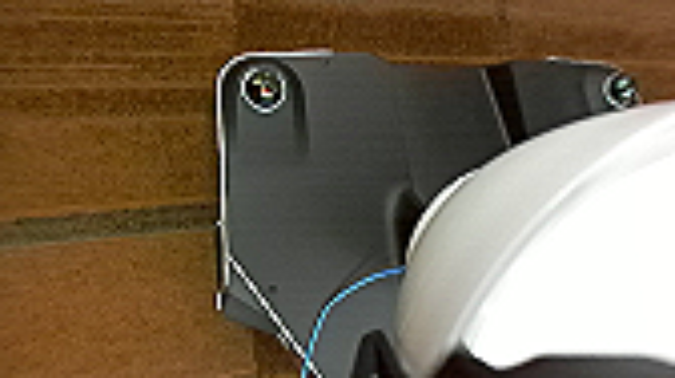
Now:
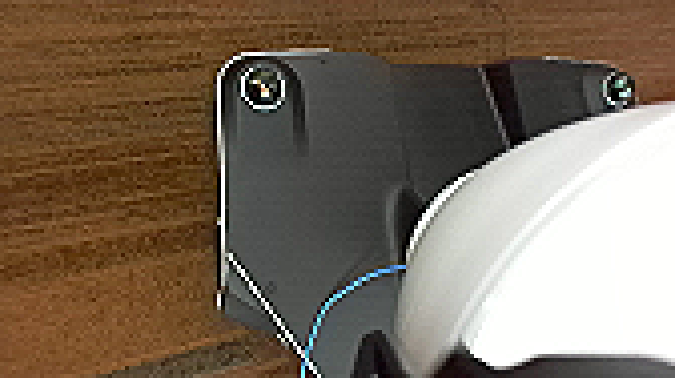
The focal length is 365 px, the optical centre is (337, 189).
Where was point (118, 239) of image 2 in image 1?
[130, 91]
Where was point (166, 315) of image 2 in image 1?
[169, 168]
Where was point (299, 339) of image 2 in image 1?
moved
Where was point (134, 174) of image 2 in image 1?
[151, 34]
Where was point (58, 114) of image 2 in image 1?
out of view
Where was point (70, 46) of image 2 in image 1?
out of view
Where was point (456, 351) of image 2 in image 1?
on the gripper
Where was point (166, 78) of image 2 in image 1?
out of view
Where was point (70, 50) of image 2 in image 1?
out of view
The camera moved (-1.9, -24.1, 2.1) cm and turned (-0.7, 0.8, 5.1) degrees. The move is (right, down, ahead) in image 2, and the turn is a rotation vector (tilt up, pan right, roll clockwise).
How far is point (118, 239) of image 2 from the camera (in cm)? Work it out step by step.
Same point in image 1: (130, 91)
Lens distortion: small
With the camera's turn undone = (130, 91) rotated by (0.7, -0.8, -5.1) degrees = (114, 105)
Parallax in y = 105 - 239 = -134 px
Pixels from centre = 105 - 189 = -84 px
Depth = (focal length × move down - pixels from centre × move ahead) / parallax = (365 × (-24.1) - (-84) × 2.1) / (-134) = (-8796.5 - (-176.4)) / (-134) = -8620.1 / (-134) = 64.3 cm
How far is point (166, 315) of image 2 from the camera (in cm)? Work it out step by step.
Same point in image 1: (169, 168)
Lens distortion: small
With the camera's turn undone = (169, 168) rotated by (0.7, -0.8, -5.1) degrees = (161, 179)
Parallax in y = 179 - 315 = -136 px
Pixels from centre = 179 - 189 = -10 px
Depth = (focal length × move down - pixels from centre × move ahead) / parallax = (365 × (-24.1) - (-10) × 2.1) / (-136) = (-8796.5 - (-21)) / (-136) = -8775.5 / (-136) = 64.5 cm
